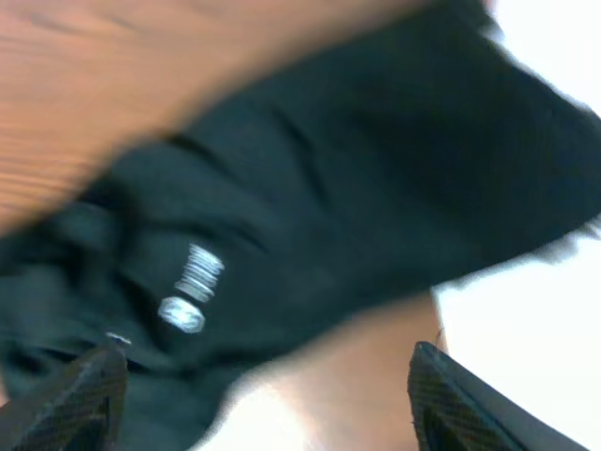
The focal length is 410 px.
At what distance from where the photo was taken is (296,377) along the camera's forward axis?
363 millimetres

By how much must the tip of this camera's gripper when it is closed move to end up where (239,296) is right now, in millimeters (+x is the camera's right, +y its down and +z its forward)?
(-49, 31, 281)

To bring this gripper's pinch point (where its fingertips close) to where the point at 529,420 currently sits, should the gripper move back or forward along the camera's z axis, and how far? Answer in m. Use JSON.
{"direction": "back", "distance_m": 0.029}

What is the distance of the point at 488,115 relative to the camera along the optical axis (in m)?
0.388

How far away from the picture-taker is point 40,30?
440 millimetres

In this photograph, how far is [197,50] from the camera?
1.411ft

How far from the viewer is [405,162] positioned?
1.287 ft

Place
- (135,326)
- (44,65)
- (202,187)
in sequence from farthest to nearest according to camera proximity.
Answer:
(44,65) → (202,187) → (135,326)

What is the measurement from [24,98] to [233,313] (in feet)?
1.096

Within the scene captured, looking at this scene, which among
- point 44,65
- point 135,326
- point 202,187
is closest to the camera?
point 135,326

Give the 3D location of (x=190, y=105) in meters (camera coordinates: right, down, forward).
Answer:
(-0.115, -0.125, 0.417)

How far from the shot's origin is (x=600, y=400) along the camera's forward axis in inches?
12.54

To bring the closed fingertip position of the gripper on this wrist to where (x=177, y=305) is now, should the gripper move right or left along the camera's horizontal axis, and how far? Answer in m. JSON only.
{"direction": "left", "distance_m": 0.107}

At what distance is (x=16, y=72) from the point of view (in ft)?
1.412

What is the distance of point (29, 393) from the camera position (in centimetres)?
6.4

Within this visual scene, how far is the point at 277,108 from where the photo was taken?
41.4 cm

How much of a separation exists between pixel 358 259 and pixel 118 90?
309mm

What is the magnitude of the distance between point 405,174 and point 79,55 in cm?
37.5

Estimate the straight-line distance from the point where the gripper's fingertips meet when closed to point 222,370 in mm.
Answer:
289

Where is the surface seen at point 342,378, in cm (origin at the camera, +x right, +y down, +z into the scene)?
(3.6, 13.5, 36.2)

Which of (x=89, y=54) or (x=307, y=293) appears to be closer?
(x=307, y=293)

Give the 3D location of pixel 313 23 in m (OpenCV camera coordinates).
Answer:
(0.013, -0.216, 0.433)

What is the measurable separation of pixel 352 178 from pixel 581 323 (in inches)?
8.63

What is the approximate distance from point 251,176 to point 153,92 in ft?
0.475

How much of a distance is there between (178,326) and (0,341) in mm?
179

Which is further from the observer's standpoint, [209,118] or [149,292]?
[209,118]

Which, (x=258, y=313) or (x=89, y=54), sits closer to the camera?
(x=258, y=313)
